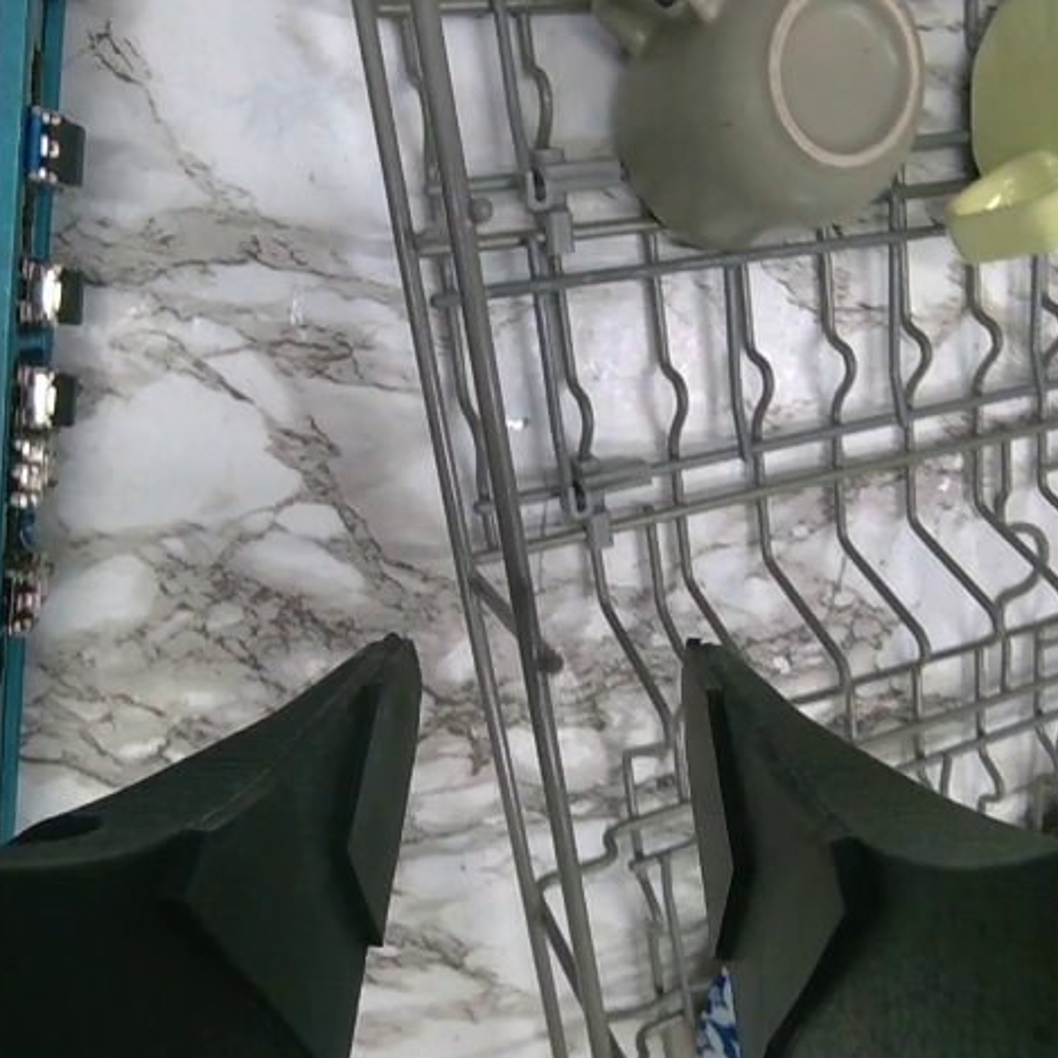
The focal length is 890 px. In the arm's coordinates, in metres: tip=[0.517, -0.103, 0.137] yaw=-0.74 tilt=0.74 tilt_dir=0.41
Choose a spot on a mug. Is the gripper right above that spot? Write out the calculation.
Mug: pixel (770, 113)
Where the gripper would land: (425, 539)
Offset right in the picture ≈ 0.067 m
Offset up in the picture ≈ 0.103 m
Picture right, in the arm's axes = (cos(yaw), sin(yaw)) = (cos(-0.74), sin(-0.74)) = (0.738, -0.674)
Picture up, in the arm's axes = (-sin(yaw), cos(yaw)) = (0.674, 0.738)
Move = offset right · picture right + offset up · picture up = 0.067 · (0.738, -0.674) + 0.103 · (0.674, 0.738) = (0.119, 0.031) m
Target = tip + move = (0.517, -0.103) + (0.119, 0.031) = (0.636, -0.072) m
Length of the move = √(0.119² + 0.031²) = 0.123 m
Lined up (within 0.02 m)? 0.123 ≥ 0.02, so no
